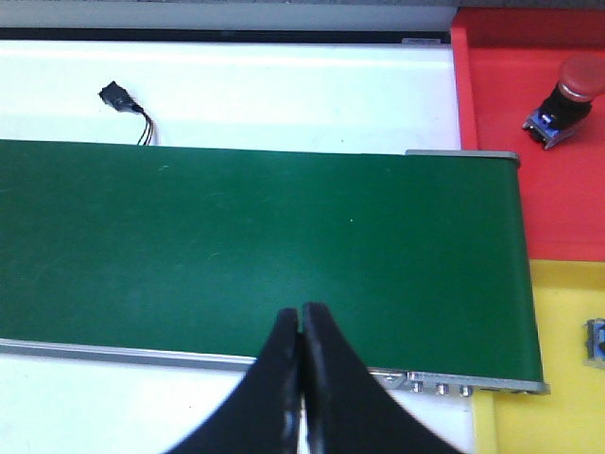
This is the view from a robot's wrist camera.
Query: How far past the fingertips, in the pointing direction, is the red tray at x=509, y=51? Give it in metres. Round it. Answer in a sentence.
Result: In the pointing direction, the distance still to close between the jaws and the red tray at x=509, y=51 is 0.37 metres.
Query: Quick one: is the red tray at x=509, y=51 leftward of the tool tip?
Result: No
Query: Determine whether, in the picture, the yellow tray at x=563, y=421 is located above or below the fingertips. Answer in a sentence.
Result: In the picture, the yellow tray at x=563, y=421 is below the fingertips.
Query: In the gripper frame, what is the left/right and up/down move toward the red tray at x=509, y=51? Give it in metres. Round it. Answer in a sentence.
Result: The alignment correction needed for the red tray at x=509, y=51 in the tool frame is 0.20 metres right and 0.06 metres up.
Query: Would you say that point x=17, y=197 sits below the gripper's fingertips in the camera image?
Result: No.
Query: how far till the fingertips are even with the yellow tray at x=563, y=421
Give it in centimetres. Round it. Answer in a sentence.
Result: Measured along the approach axis, the fingertips are short of the yellow tray at x=563, y=421 by 14 centimetres.
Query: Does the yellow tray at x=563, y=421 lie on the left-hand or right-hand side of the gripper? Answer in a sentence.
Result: From the hand's current position, the yellow tray at x=563, y=421 is to the right.
